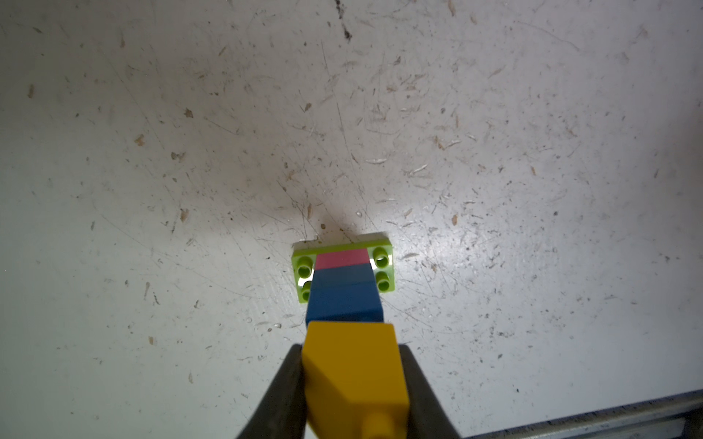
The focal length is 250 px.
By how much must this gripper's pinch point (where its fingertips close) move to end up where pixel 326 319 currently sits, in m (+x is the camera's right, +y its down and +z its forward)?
(-0.010, -0.014, 0.002)

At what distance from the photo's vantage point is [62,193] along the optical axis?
142 mm

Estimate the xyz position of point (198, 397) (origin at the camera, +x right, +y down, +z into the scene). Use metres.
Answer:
(-0.117, 0.127, 0.188)

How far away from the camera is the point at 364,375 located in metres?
0.070

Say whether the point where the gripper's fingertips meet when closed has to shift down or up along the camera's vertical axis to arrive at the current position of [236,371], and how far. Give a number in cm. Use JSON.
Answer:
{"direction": "down", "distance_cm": 5.5}

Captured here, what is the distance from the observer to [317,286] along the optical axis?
114mm

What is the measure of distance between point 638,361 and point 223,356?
332mm

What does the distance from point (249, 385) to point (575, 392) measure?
270 millimetres

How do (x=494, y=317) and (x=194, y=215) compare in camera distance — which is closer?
(x=194, y=215)

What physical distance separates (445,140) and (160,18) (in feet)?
0.527

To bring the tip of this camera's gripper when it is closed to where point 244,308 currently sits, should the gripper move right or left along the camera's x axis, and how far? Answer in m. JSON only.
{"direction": "left", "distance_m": 0.073}

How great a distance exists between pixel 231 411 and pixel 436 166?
231 mm

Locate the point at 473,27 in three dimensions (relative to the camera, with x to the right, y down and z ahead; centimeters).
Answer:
(6.5, -9.5, 12.9)

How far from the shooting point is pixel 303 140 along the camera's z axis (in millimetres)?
141

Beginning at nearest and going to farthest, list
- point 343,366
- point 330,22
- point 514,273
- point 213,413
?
point 343,366 → point 330,22 → point 514,273 → point 213,413

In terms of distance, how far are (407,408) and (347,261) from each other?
78mm

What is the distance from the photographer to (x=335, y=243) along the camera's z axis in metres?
0.159

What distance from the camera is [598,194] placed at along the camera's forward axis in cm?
15.9

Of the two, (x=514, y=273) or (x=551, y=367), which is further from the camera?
(x=551, y=367)

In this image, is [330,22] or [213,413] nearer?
[330,22]

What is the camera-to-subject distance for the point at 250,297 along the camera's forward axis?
167 mm

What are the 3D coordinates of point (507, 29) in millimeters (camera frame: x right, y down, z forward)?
(84, -95, 130)

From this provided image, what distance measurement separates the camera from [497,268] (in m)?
0.171

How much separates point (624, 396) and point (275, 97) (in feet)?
1.165

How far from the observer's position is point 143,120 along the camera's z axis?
13.4cm

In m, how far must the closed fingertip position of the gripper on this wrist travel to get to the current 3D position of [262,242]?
0.091

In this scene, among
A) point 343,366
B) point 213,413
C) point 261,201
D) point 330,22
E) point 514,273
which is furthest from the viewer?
point 213,413
